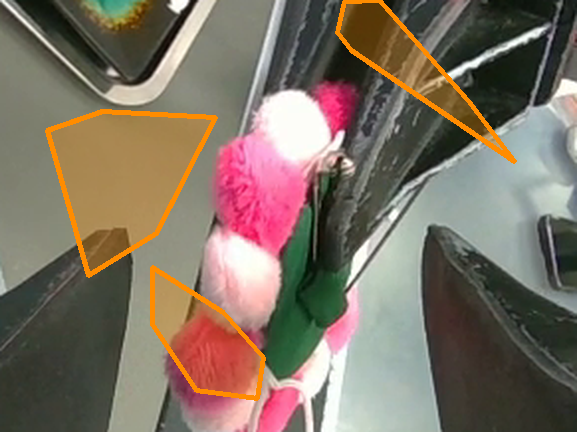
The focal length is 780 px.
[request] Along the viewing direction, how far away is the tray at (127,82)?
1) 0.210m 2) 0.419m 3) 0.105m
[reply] 2
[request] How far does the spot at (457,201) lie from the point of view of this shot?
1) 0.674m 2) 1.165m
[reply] 1
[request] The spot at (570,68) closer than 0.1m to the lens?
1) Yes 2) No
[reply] 2
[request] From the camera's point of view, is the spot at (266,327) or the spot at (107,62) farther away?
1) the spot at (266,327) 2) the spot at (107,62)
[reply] 2
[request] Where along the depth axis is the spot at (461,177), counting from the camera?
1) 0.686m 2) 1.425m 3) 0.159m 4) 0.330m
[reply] 1
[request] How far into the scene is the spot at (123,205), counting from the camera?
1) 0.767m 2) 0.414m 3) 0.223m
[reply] 2
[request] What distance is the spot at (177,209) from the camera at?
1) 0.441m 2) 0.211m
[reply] 1
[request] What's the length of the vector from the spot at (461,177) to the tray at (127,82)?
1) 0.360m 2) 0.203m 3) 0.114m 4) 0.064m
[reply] 1
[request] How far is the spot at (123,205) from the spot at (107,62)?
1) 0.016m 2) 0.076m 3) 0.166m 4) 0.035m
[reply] 2
